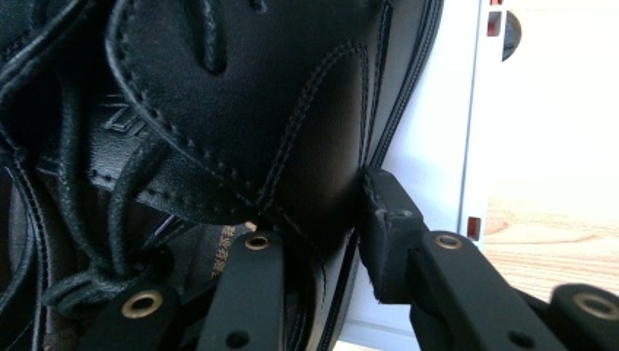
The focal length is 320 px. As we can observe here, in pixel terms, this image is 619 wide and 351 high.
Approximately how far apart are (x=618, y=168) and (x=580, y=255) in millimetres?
77

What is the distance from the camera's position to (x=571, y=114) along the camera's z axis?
10.38 inches

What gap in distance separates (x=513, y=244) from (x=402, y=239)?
0.262 metres

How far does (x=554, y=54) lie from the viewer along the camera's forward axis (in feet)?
0.868

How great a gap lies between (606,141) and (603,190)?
0.134 ft

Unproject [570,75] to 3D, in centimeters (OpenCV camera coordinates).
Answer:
(21.7, -8.3, 26.2)

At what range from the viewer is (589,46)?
257mm

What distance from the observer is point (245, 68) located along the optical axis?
0.068 m

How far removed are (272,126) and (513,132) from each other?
27.9 centimetres

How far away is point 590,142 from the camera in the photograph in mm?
261

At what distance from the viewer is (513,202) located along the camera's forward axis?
0.281 m

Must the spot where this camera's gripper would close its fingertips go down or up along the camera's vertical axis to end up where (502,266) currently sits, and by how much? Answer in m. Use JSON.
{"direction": "down", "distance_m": 0.077}

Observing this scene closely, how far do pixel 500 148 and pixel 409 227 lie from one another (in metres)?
0.250

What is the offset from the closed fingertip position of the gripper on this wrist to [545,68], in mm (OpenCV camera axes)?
(192, -97, 155)

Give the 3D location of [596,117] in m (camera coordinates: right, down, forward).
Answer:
(0.236, -0.047, 0.259)

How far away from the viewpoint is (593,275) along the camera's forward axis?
0.268 metres

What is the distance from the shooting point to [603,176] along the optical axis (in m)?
0.260

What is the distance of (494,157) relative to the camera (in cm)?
28.4

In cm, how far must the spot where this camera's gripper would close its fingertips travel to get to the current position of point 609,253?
29.0

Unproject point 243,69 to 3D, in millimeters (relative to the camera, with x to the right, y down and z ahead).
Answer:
(-14, -22, 67)

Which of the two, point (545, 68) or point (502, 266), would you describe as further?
point (502, 266)

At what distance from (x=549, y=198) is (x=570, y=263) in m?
0.059
